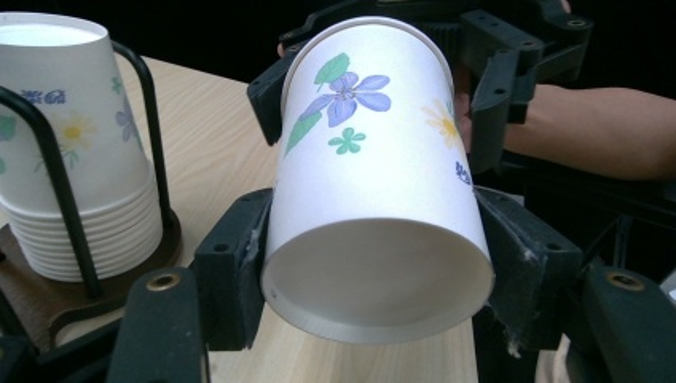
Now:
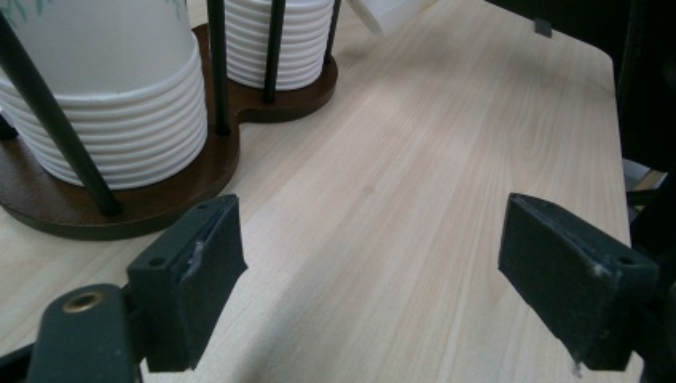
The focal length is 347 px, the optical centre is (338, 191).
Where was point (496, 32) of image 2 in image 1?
hidden
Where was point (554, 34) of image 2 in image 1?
hidden
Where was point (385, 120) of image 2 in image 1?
hidden
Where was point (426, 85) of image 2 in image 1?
hidden
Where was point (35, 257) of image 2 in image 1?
out of view
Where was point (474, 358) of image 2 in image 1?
out of view
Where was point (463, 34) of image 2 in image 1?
hidden
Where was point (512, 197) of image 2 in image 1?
on the gripper
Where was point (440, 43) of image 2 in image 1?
hidden
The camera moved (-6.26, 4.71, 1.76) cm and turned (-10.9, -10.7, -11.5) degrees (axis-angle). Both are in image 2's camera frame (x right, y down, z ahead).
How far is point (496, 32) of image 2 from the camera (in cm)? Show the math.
Same point in image 1: hidden, so can't triangulate
Estimated depth ~ 39.3 cm
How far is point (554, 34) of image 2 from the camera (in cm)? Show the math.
Same point in image 1: hidden, so can't triangulate
Estimated depth ~ 42.9 cm
